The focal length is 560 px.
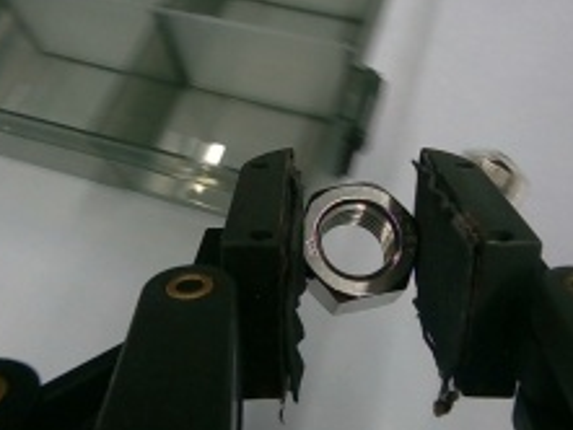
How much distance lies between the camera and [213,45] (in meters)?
0.18

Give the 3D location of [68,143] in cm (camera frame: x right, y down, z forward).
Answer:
(-6.3, -2.1, 16.4)

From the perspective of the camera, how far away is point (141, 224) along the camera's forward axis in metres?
0.19

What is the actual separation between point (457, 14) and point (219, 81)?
10.1 cm

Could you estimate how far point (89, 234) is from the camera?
192mm

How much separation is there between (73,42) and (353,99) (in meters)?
0.11

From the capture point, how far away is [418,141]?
0.653 ft

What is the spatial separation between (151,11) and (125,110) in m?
0.04

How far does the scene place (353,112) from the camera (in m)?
0.17

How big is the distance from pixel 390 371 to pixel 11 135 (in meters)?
0.13

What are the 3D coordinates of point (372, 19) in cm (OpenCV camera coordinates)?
(2.7, -6.2, 17.5)

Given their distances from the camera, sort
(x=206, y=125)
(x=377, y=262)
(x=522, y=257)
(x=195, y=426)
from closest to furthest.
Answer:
(x=195, y=426) < (x=522, y=257) < (x=377, y=262) < (x=206, y=125)

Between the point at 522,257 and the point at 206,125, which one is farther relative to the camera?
the point at 206,125

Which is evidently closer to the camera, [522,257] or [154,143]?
[522,257]

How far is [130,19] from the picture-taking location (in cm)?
18.5

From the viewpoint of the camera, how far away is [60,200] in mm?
198

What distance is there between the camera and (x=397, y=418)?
0.540ft

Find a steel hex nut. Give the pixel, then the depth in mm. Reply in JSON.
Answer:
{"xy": [356, 286], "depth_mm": 94}
